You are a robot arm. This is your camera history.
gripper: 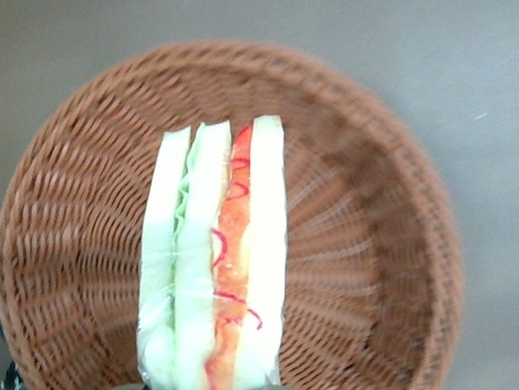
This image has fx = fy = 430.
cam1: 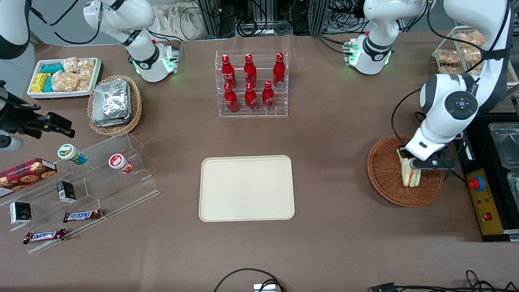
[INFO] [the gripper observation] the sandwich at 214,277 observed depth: 13.1 centimetres
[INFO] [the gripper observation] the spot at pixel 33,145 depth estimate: 26.8 centimetres
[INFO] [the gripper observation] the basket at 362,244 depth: 28.6 centimetres
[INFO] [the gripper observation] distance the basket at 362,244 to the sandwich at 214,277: 17.5 centimetres
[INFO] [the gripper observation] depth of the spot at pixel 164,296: 13.3 centimetres
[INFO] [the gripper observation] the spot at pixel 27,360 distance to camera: 27.4 centimetres
